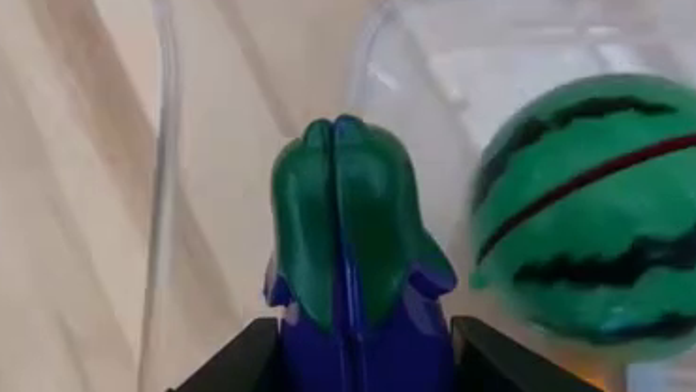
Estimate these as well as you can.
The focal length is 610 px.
Looking at the eggplant at (348, 340) and the point at (567, 76), what sits nearer the lens is the eggplant at (348, 340).
Between the eggplant at (348, 340) and the point at (362, 49), the distance is 0.131 meters.
The point at (567, 76) and the point at (100, 381) sit about 0.186 meters from each other.
Judging by eye, the point at (100, 381) is 0.214 meters from the camera.
The camera is separated from the point at (307, 391) by 0.080 meters.
From the viewpoint of this photo, the point at (245, 136) is 0.203 meters away.
From where the picture was taken, the point at (362, 49) is about 0.193 meters away.
